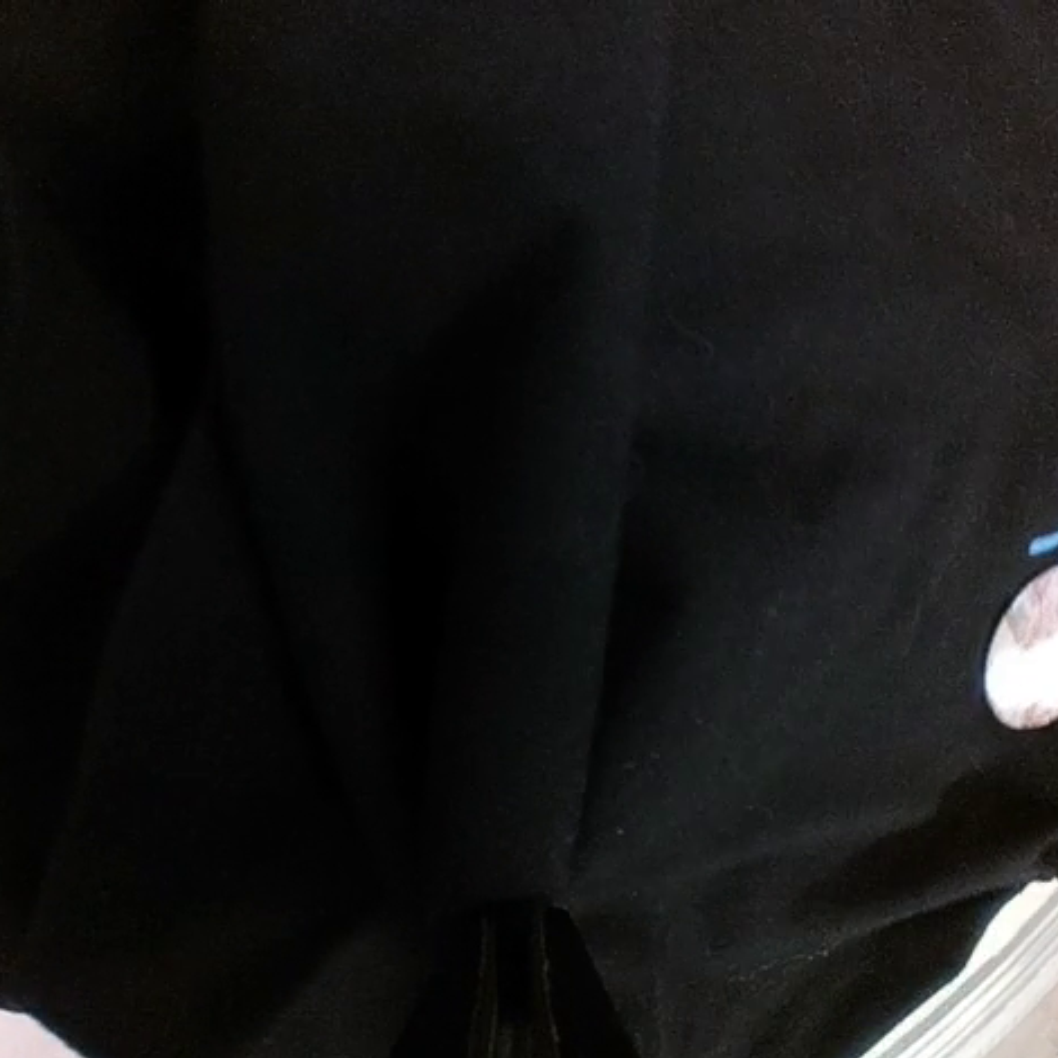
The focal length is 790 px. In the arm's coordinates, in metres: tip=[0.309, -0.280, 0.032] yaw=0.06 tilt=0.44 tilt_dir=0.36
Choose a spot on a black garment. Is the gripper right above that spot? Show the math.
Black garment: at (399, 467)
Going straight down, the gripper lands at: (474, 903)
Error right in the picture ≈ -0.005 m
Error up in the picture ≈ 0.058 m
Picture right, in the arm's axes = (cos(yaw), sin(yaw)) = (cos(0.06), sin(0.06)) = (0.998, 0.060)
Picture up, in the arm's axes = (-sin(yaw), cos(yaw)) = (-0.060, 0.998)
Move = error right × picture right + error up × picture up = -0.005 × (0.998, 0.060) + 0.058 × (-0.060, 0.998) = (-0.008, 0.058) m
New position = tip + move = (0.309, -0.280) + (-0.008, 0.058) = (0.301, -0.222) m
Distance to move = √((-0.008)² + 0.058²) = 0.059 m
Lined up (within 0.02 m)? 0.059 ≥ 0.02, so no
